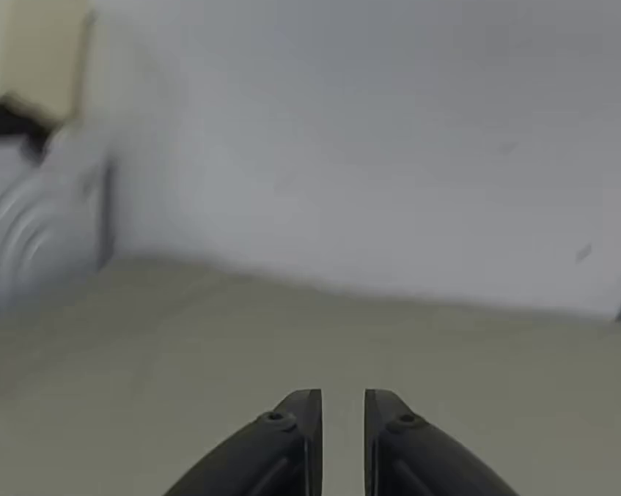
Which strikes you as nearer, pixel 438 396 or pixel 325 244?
pixel 438 396

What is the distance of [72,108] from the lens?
128.3cm

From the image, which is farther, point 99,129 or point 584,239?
point 99,129

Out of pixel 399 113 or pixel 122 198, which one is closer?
pixel 399 113

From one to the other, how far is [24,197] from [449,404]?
3.603ft

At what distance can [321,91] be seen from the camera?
118.0cm

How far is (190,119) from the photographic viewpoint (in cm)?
126.8

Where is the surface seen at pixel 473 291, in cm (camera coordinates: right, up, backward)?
(50.6, -14.2, -123.4)

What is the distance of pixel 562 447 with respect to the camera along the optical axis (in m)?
0.575

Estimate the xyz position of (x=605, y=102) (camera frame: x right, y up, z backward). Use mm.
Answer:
(922, 445, -1031)

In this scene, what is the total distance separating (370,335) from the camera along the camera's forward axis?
97.3 centimetres

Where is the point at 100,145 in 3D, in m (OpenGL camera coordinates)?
(-0.756, 0.352, -1.345)

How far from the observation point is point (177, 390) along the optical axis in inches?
25.87

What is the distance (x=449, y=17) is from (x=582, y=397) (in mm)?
1083

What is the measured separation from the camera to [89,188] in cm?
121.5

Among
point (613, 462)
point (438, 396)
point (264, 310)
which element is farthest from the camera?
point (264, 310)

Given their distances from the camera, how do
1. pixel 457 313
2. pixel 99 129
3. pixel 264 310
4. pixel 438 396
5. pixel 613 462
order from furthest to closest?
pixel 99 129 > pixel 457 313 > pixel 264 310 > pixel 438 396 > pixel 613 462

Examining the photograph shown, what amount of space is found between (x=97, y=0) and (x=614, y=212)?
6.425ft

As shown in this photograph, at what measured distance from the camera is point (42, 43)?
3.379 feet

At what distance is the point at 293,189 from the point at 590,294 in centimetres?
104.0

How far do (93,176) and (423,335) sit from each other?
3.594 feet

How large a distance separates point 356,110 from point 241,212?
478 mm

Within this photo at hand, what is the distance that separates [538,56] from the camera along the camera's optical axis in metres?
1.040
